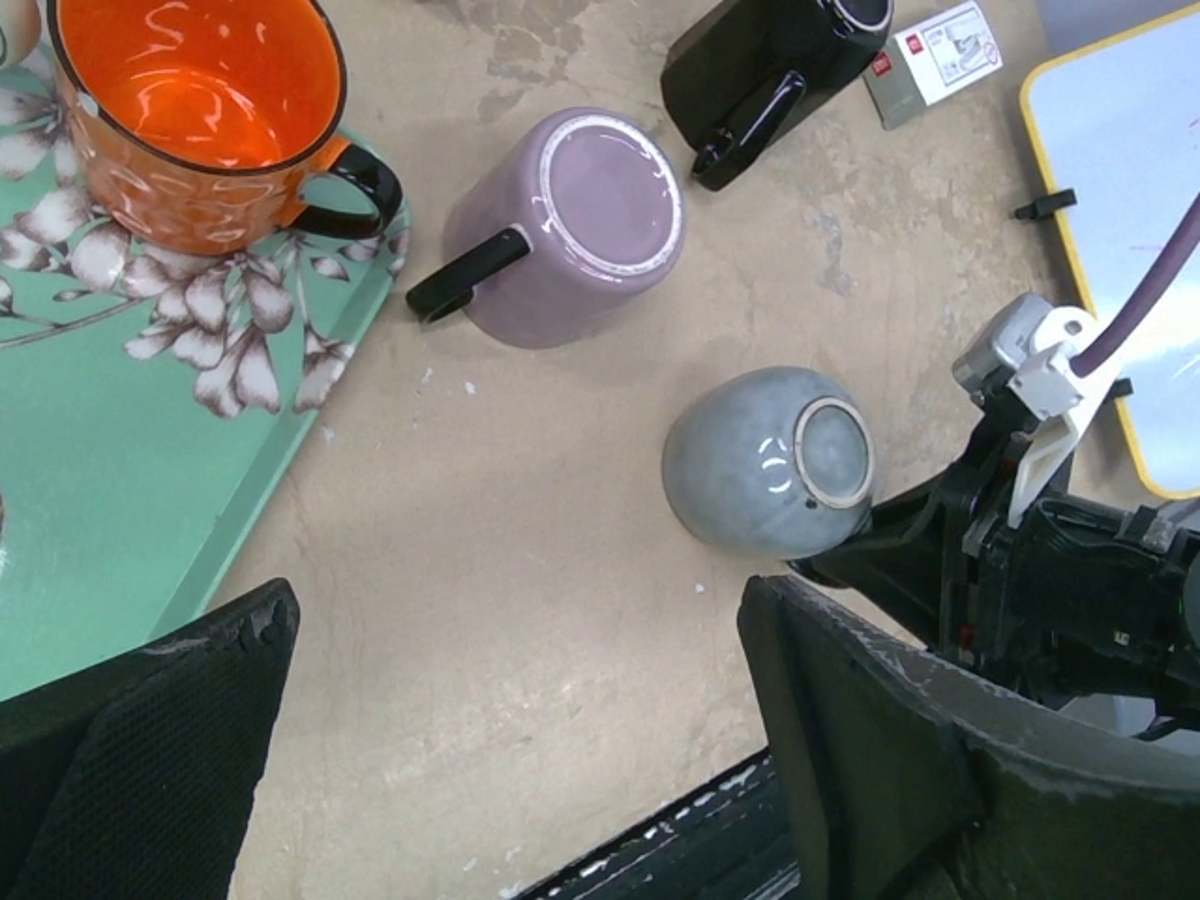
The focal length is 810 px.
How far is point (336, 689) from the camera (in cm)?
33.9
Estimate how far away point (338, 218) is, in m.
0.327
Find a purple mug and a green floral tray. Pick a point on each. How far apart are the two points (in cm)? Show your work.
Purple mug: pixel (563, 229), depth ≈ 32.2 cm
Green floral tray: pixel (49, 383), depth ≈ 29.8 cm
Offset across the image ≈ 20.2 cm
Depth offset = 32.2 - 29.8 = 2.4 cm
Straight-line distance = √(offset across the image² + depth offset²) = √(20.2² + 2.4²) = 20.3 cm
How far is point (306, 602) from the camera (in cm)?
33.8
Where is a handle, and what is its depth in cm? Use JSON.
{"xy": [441, 295], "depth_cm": 33.7}
